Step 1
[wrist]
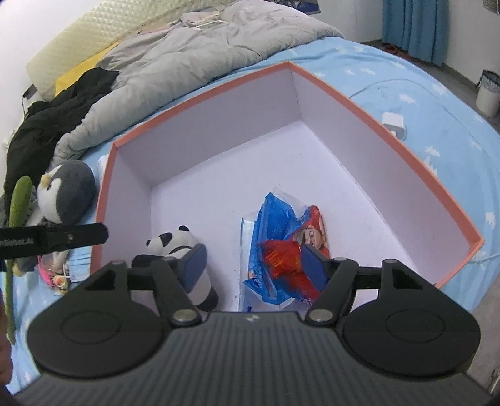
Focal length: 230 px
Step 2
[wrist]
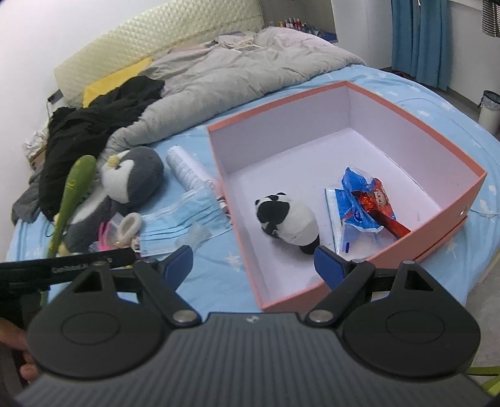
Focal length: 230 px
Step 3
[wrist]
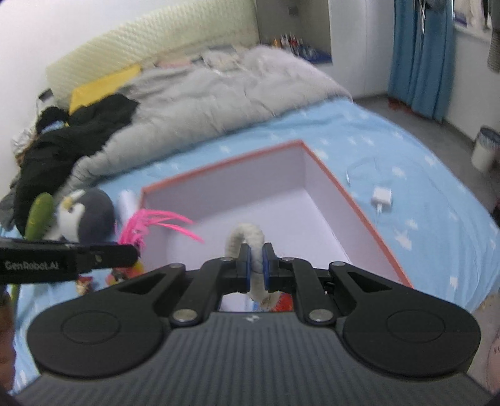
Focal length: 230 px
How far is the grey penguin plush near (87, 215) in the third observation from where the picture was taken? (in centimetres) 40.4
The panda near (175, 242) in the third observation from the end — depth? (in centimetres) 24.8
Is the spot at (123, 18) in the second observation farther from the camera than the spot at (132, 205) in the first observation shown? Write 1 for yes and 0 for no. 1
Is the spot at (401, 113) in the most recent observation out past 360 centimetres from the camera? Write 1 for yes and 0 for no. 0
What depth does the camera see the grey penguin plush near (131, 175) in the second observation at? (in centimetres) 42.5
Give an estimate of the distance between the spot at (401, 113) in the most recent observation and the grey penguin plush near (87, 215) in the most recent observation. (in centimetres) 229.4
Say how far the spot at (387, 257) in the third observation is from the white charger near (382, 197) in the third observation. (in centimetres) 21.7
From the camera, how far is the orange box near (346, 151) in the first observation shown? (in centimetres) 27.6
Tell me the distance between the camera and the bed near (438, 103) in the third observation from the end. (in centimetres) 34.8
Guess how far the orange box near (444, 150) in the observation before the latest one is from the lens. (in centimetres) 24.0
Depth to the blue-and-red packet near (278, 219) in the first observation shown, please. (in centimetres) 25.1
